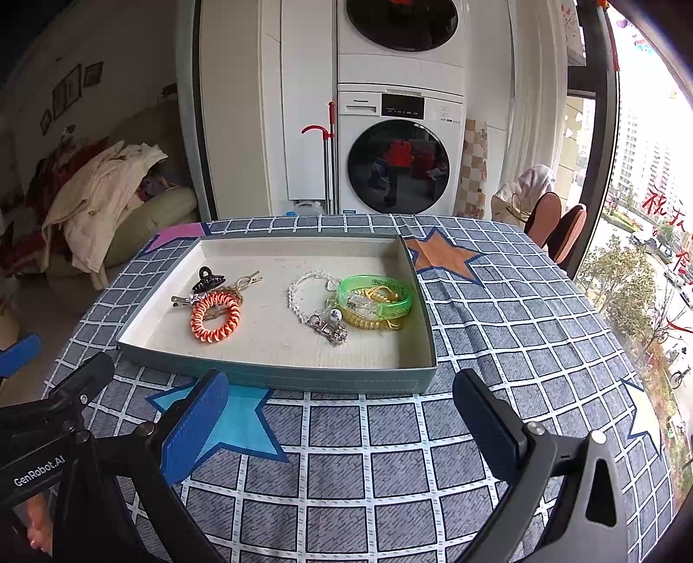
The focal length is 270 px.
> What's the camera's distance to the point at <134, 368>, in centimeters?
Its depth is about 20.6 cm.
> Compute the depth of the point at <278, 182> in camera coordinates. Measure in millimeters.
I'd say 1123 mm.
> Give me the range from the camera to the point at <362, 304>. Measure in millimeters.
I'd estimate 241 mm.
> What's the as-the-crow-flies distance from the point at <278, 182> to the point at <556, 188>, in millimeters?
roughly 1178 mm
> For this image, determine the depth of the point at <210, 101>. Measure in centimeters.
73.7 cm or so.
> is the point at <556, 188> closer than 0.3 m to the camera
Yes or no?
no
